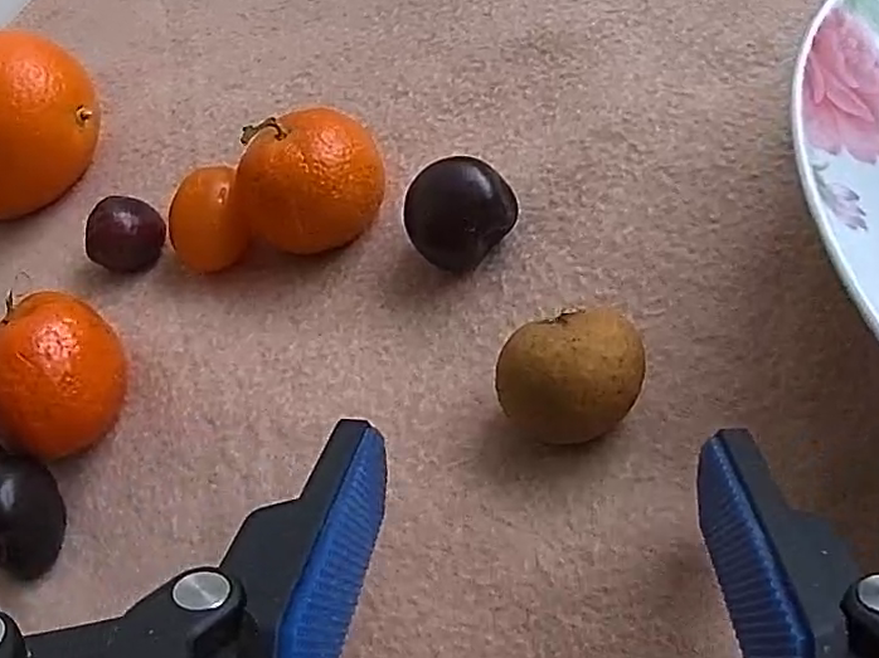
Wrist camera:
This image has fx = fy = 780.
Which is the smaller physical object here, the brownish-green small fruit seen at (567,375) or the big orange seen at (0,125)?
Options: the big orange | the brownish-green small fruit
the brownish-green small fruit
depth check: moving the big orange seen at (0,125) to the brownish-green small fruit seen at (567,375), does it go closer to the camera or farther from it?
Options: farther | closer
closer
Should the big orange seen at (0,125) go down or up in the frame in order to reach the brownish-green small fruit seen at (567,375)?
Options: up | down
down
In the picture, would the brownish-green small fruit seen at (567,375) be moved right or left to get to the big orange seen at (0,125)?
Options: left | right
left
